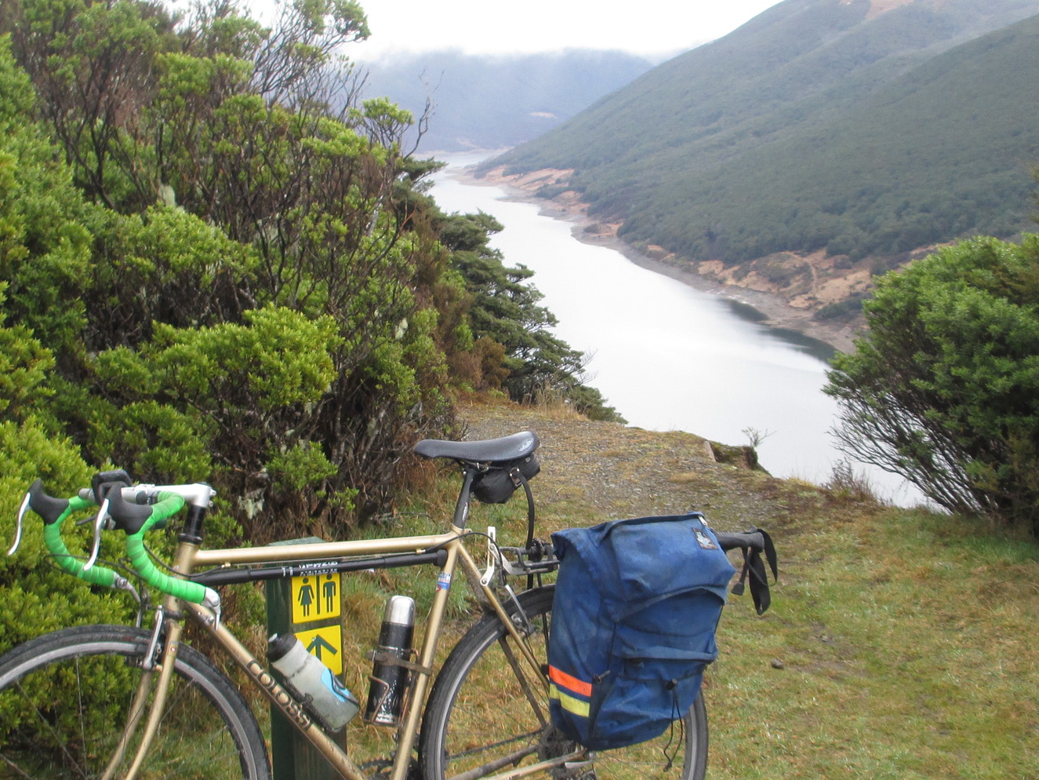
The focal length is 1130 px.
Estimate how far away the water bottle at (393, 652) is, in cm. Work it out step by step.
Edges: (399, 594), (382, 726)
Physical size ~ 32.8 cm
Size in pixels = sqrt((399 - 382)**2 + (726 - 594)**2) = 133 px
Distance = focal length * physical size / size in pixels = 1130 * 32.8 / 133 = 278.7 cm
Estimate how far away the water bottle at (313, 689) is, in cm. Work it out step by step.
Edges: (269, 639), (348, 723)
Physical size ~ 26.6 cm
Size in pixels = sqrt((348 - 269)**2 + (723 - 639)**2) = 115 px
Distance = focal length * physical size / size in pixels = 1130 * 26.6 / 115 = 261.4 cm
